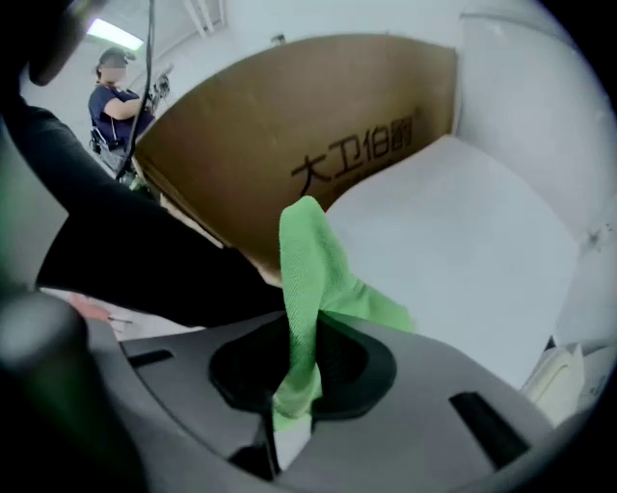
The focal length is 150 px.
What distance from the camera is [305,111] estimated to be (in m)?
0.199

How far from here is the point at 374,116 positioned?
236 millimetres

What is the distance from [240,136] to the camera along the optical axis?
0.194 metres

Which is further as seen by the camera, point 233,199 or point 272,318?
point 233,199

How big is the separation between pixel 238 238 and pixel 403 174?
37.3cm

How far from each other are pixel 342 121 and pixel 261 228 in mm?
293

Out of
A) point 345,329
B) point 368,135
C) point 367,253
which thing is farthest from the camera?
point 368,135

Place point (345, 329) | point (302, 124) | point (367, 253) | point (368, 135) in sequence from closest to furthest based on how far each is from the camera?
point (345, 329) < point (367, 253) < point (302, 124) < point (368, 135)

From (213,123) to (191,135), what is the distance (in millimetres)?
40

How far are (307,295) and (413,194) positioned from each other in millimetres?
210

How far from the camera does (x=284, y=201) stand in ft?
1.039

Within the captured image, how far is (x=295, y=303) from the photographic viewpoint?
0.318 feet

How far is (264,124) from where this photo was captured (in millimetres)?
195

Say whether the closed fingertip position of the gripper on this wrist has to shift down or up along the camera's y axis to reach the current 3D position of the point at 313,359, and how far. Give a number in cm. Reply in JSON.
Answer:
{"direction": "down", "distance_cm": 3.5}

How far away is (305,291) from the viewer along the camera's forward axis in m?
0.099

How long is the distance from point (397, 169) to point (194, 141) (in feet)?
1.128

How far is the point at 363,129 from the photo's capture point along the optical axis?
0.833 ft

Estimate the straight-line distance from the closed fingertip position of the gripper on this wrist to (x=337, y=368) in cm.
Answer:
4.9

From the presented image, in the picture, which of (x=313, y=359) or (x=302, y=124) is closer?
(x=313, y=359)

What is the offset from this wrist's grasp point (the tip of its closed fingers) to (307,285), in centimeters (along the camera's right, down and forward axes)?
(0.6, -2.3, -0.6)

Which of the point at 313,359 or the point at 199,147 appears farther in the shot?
the point at 199,147

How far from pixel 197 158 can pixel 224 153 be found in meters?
0.048

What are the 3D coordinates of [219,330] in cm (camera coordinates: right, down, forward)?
(-4.7, 4.6, 6.3)

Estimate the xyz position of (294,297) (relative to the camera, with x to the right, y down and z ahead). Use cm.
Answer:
(-1.0, 3.8, 9.8)

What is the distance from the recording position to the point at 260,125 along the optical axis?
0.194m

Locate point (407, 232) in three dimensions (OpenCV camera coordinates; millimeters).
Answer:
(126, -13, 166)

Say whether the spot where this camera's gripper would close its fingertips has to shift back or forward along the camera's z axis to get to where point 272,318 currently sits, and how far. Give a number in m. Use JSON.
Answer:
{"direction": "back", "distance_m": 0.020}
